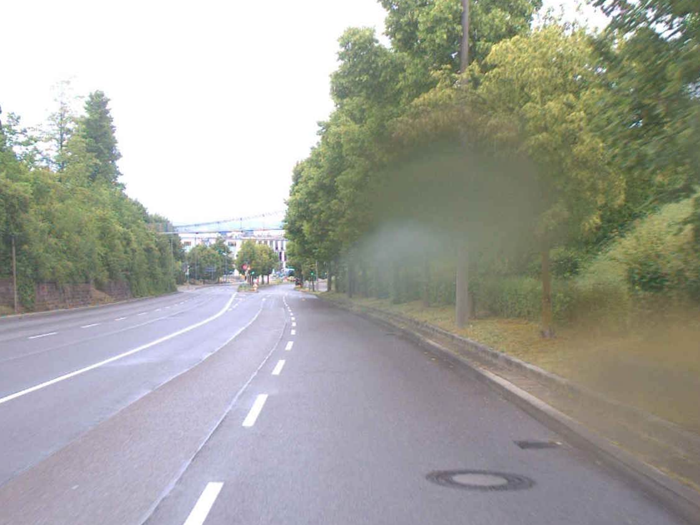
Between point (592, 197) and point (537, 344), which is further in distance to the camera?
point (537, 344)

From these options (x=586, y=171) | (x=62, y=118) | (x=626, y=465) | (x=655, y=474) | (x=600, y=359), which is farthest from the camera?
(x=62, y=118)

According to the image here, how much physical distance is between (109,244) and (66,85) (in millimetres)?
10670

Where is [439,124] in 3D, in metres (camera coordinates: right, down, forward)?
(1.53, -2.25, 17.26)

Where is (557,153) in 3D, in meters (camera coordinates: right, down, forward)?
(3.30, -1.65, 16.07)

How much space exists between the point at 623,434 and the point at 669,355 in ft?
13.8

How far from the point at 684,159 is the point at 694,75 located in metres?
0.62

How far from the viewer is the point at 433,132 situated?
17.7 m

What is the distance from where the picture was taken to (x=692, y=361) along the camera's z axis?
1238 centimetres

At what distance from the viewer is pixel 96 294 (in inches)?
2284

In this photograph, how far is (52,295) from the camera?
146ft

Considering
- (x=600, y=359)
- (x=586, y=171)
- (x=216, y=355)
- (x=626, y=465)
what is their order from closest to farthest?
(x=626, y=465), (x=600, y=359), (x=586, y=171), (x=216, y=355)

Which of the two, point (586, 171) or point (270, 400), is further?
point (586, 171)

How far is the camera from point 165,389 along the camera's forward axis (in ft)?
46.1

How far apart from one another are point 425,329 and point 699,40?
21063 millimetres

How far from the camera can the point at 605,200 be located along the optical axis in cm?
1621

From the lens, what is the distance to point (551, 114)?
623 inches

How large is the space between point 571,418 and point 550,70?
26.2ft

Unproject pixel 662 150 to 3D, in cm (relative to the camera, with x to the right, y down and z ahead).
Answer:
(245, -84, 793)

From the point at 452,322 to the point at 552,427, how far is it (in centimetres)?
1635

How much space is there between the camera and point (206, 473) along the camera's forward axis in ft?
26.3

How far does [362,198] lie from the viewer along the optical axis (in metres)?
35.8

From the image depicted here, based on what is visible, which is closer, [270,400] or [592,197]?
[270,400]
